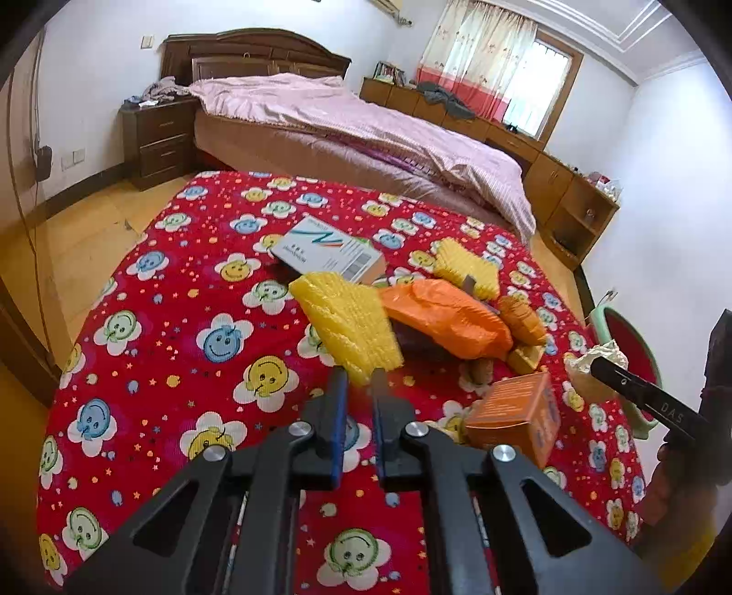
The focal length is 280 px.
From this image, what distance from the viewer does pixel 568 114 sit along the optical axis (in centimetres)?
206.6

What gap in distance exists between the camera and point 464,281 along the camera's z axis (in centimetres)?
26.6

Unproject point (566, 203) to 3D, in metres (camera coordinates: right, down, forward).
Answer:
(2.019, -0.983, 2.119)

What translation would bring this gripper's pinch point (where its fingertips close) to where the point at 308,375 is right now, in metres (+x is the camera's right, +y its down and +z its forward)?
(-0.035, 0.013, 0.048)

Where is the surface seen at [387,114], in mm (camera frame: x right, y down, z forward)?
(180, -1379, 1727)

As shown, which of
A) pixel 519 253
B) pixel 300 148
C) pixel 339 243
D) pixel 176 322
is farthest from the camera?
pixel 300 148

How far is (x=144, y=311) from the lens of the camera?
16.7cm

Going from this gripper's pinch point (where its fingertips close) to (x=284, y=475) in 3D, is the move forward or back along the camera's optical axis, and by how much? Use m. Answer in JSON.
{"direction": "back", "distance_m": 0.075}

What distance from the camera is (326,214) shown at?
328 millimetres

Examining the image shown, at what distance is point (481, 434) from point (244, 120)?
4.898 ft

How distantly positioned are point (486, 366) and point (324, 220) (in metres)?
0.234

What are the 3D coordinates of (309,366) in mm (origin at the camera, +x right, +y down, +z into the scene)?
(-35, 43, 182)

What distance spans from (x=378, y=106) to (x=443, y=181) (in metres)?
1.707

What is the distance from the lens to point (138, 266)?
0.628 ft

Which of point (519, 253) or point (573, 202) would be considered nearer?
point (519, 253)

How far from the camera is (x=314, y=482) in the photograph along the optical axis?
0.061 meters

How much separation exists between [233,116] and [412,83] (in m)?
2.834

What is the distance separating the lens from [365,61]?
2520 mm

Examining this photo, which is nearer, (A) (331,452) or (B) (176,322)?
(A) (331,452)

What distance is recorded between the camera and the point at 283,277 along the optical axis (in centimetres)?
23.1

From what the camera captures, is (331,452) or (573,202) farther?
(573,202)

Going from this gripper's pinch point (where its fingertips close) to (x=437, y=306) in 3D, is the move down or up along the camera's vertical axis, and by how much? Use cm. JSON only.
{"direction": "up", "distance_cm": 3.2}

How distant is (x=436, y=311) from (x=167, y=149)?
5.881ft

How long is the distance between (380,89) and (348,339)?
3785 mm

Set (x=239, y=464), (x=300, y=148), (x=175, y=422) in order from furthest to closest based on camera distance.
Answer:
(x=300, y=148)
(x=175, y=422)
(x=239, y=464)

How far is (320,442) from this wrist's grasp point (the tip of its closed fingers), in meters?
0.061

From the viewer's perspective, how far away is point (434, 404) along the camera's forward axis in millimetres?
184
